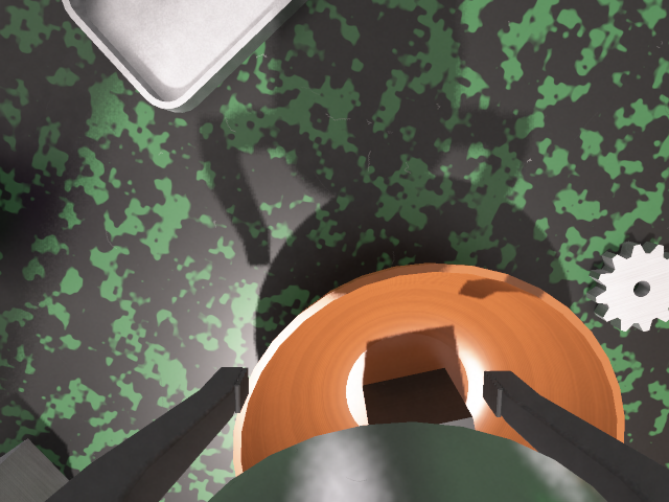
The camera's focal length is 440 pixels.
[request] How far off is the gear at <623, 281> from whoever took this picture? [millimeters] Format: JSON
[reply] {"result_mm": 204}
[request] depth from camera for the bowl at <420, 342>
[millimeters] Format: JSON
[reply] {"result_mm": 212}
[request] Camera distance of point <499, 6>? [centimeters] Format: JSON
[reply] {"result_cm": 18.6}
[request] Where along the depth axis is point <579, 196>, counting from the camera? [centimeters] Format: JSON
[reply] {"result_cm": 20.3}
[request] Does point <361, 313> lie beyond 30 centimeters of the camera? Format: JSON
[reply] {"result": false}
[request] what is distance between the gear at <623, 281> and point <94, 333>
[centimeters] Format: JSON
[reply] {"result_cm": 25.3}
